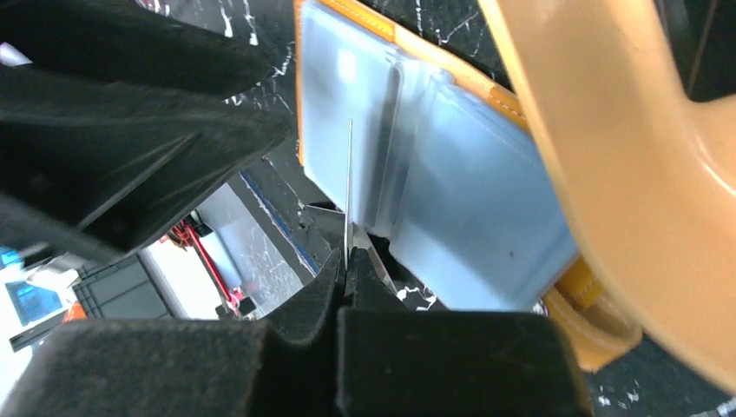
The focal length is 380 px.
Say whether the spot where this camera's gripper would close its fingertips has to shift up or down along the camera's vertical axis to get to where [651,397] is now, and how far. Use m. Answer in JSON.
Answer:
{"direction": "down", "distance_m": 0.043}

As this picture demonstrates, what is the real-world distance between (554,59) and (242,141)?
4.24 inches

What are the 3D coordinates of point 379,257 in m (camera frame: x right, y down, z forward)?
(0.006, 0.026, 0.215)

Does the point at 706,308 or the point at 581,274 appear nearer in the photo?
the point at 706,308

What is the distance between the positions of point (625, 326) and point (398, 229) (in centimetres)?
9.1

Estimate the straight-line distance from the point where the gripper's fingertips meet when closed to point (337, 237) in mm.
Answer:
110

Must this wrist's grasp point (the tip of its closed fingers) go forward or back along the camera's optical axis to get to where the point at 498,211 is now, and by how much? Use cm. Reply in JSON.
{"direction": "back", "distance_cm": 3.0}

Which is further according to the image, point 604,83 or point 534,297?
point 534,297

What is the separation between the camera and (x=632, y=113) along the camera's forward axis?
7.5 centimetres

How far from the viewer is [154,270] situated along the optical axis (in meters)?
2.115

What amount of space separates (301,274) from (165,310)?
2.045 m

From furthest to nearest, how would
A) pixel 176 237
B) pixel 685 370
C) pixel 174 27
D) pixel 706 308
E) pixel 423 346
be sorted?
1. pixel 176 237
2. pixel 174 27
3. pixel 685 370
4. pixel 706 308
5. pixel 423 346

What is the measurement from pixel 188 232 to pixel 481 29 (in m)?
0.708

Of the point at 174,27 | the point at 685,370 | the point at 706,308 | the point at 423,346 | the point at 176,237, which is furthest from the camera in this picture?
the point at 176,237

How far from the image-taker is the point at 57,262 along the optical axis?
0.127 m

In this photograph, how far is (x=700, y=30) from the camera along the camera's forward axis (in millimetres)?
69

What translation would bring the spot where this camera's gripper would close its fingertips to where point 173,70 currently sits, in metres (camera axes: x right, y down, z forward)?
(-0.071, -0.075, 0.001)

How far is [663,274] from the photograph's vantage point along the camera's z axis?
65 millimetres

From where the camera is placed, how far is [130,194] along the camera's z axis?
0.137 m

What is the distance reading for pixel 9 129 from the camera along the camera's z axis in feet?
0.334

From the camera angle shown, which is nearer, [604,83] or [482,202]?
[604,83]

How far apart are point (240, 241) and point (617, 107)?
1.669 feet

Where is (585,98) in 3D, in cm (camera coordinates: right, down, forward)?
(3.9, -2.1, 6.7)

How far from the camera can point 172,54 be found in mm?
145

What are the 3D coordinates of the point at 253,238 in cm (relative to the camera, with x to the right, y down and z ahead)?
(-14.1, 3.2, 45.8)

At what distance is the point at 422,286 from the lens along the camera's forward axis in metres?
0.201

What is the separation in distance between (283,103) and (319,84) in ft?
0.234
